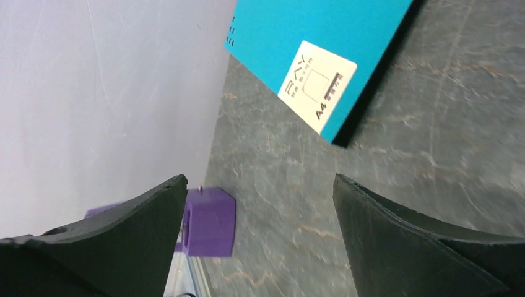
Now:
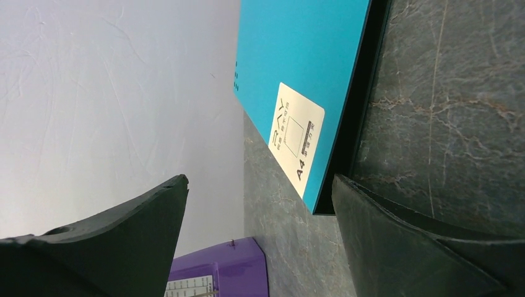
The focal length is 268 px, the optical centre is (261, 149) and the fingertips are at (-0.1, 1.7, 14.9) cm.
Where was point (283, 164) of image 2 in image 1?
[297, 108]
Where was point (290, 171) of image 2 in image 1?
[306, 113]
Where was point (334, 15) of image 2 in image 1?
out of view
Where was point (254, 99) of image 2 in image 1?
[261, 54]
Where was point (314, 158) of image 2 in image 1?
[339, 101]
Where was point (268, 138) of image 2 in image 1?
[278, 88]
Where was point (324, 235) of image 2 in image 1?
[322, 168]
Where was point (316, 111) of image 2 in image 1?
[346, 65]
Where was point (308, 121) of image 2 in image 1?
[336, 73]
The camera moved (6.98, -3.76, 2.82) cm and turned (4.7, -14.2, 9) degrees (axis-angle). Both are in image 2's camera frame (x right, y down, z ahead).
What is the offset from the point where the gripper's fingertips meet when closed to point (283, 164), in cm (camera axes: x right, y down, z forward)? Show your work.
Match in image 1: (297, 108)
Lens distortion: small
Corrected for the turn = (297, 108) rotated by (-4.7, 14.2, -9) degrees = (362, 118)
Disparity in x = 362 - 283 = 79 px
Pixels from centre = 362 - 261 = 101 px
Depth = (focal length × move right - pixels from centre × move ahead) / disparity = (268 × 6.98 - 101 × 2.82) / 79 = (1870.64 - 284.82) / 79 = 1585.82 / 79 = 20.1 cm
Right of the camera = (x - centre x) × depth / focal length = (283 - 261) × 20.1 / 268 = 1.7 cm
Down from the camera = (y - centre y) × depth / focal length = (164 - 149) × 20.1 / 268 = 1.1 cm
From the fingertips = (right, down, depth) - fingertips = (1.7, 1.1, 20.1) - (-0.1, 1.7, 14.9) = (1.8, -0.6, 5.2) cm
Between the fingers? no
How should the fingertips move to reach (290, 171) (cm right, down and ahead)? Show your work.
Match in image 1: (306, 113)
Lens distortion: small
Corrected for the turn = (306, 113) rotated by (-4.7, 14.2, -9) degrees = (373, 121)
Disparity in x = 373 - 290 = 83 px
Pixels from centre = 373 - 261 = 112 px
Depth = (focal length × move right - pixels from centre × move ahead) / disparity = (268 × 6.98 - 112 × 2.82) / 83 = (1870.64 - 315.84) / 83 = 1554.8 / 83 = 18.7 cm
Right of the camera = (x - centre x) × depth / focal length = (290 - 261) × 18.7 / 268 = 2.0 cm
Down from the camera = (y - centre y) × depth / focal length = (171 - 149) × 18.7 / 268 = 1.5 cm
From the fingertips = (right, down, depth) - fingertips = (2.0, 1.5, 18.7) - (-0.1, 1.7, 14.9) = (2.1, -0.2, 3.8) cm
Between the fingers? no
